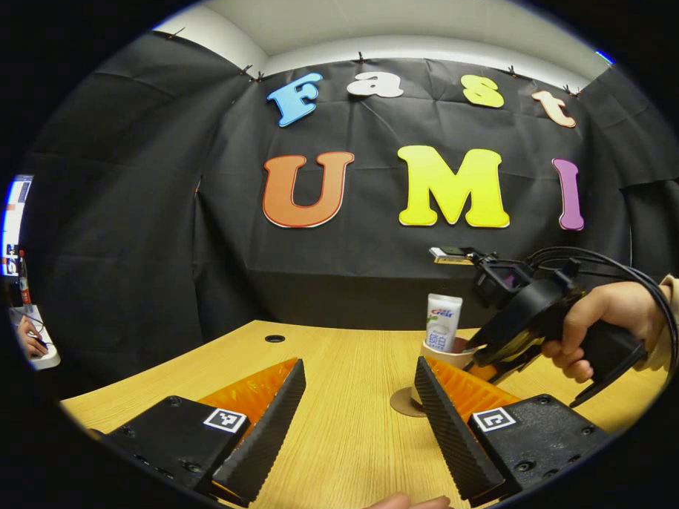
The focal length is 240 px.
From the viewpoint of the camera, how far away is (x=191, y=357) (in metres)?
0.375

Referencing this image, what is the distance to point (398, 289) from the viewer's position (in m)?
0.645

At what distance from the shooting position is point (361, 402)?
0.283m

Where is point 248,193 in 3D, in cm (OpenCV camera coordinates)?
(-29.8, -22.7, 71.3)

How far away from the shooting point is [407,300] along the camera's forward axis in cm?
64.4

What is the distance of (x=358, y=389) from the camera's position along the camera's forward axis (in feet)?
1.060

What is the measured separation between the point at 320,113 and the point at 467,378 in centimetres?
94.0

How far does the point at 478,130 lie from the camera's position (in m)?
0.622

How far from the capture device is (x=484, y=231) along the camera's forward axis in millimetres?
608

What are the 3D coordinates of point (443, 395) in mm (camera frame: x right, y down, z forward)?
(48, 77, 87)

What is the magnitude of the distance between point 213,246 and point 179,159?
0.347 m

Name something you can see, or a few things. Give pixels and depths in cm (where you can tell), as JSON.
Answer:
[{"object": "wooden desk", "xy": [337, 363], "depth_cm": 42.8}, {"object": "cup", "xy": [445, 355]}, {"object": "round brown coaster", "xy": [401, 401], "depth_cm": 27.7}]

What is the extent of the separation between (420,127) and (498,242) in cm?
50.3

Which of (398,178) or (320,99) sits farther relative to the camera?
(320,99)

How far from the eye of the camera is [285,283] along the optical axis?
69.3 centimetres

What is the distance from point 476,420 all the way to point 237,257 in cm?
73.7

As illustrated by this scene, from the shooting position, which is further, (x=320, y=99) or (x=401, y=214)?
(x=320, y=99)

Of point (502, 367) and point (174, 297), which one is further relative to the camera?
point (174, 297)
